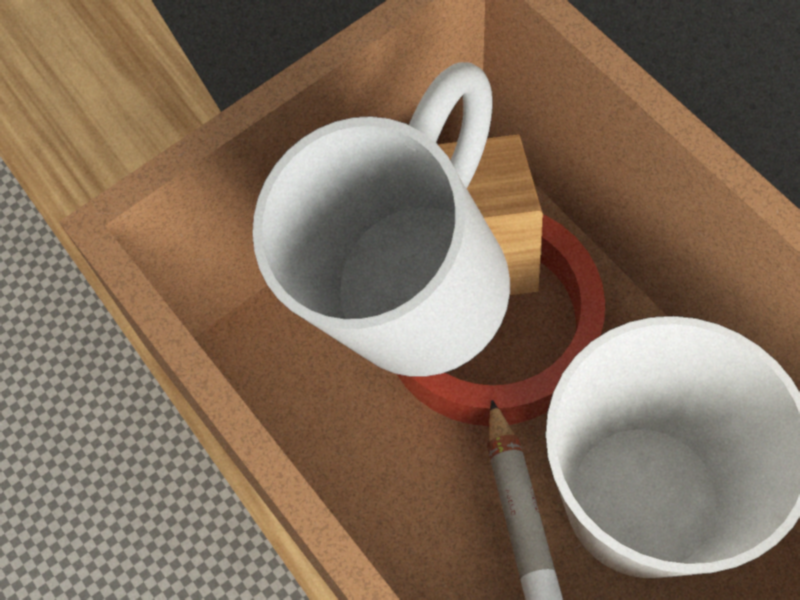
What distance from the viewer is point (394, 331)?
341 millimetres

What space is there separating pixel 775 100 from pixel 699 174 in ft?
0.556

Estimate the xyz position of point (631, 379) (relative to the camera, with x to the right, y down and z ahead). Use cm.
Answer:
(9.0, 3.1, 43.5)

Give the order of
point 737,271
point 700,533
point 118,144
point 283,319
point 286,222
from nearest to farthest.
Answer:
point 286,222, point 737,271, point 700,533, point 283,319, point 118,144

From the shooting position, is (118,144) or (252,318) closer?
(252,318)

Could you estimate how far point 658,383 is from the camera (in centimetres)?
43.9

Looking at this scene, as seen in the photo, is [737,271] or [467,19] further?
[467,19]

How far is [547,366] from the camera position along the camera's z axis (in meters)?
0.490

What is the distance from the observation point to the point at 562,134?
1.544 ft

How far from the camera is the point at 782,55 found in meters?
0.553

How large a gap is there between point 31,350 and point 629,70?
1.059 m

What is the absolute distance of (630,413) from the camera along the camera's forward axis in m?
0.459

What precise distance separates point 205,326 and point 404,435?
0.103 metres

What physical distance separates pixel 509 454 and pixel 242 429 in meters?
0.123

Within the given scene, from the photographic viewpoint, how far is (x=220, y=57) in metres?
0.569

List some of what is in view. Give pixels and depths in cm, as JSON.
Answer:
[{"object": "cup", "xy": [676, 448], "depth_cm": 46.8}]

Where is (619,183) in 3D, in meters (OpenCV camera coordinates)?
(0.089, -0.047, 0.455)

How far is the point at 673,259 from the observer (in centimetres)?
45.8
